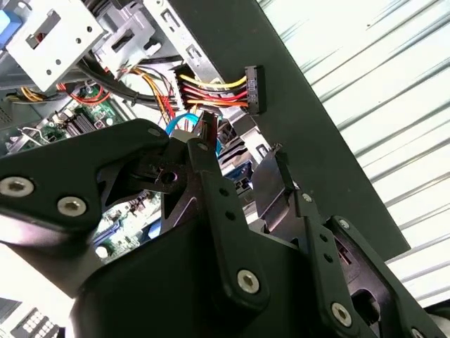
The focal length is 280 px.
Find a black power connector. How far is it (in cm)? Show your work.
Location: (253, 87)
Endpoints: (254, 65), (257, 114)
Size in the image = √((257 − 254)² + (114 − 65)²) = 49 px
True size ≈ 2.4 cm
Depth = focal length × true size / size in the image = 280 × 2.4 / 49 = 13.7 cm
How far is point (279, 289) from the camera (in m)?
0.07
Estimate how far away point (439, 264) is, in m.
0.37
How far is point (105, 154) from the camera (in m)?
0.09
